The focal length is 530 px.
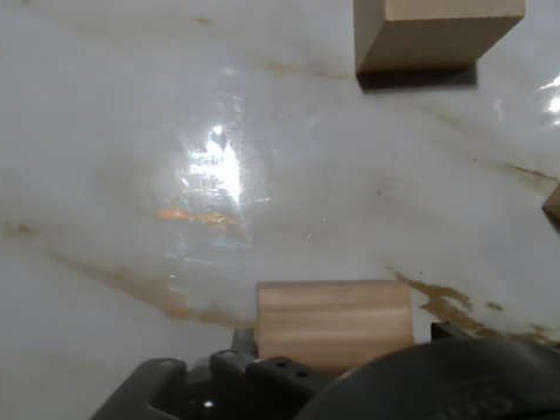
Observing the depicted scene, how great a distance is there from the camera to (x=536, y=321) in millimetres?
273

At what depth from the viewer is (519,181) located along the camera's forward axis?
279 millimetres

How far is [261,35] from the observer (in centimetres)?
27.7

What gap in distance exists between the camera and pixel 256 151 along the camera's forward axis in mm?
271

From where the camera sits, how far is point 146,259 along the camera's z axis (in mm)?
261

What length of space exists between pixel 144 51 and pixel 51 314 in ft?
0.463

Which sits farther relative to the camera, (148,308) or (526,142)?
(526,142)

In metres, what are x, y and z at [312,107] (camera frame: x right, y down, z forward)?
(0.017, -0.053, 0.275)

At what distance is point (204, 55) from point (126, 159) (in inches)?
2.66

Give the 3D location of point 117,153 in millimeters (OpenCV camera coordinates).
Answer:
(-83, -29, 266)

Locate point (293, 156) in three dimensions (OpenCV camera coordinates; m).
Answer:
(0.007, -0.027, 0.272)

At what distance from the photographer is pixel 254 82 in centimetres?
27.5

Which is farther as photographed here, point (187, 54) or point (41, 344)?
point (187, 54)

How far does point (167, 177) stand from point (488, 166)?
165mm

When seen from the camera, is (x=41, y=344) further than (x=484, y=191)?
No

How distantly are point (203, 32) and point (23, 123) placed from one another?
0.103m

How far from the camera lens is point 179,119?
0.885 ft

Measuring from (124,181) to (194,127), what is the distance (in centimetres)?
4.5

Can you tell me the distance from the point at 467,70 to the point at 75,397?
0.258m

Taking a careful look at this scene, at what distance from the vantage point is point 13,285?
0.256 meters

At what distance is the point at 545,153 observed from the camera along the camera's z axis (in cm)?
28.2
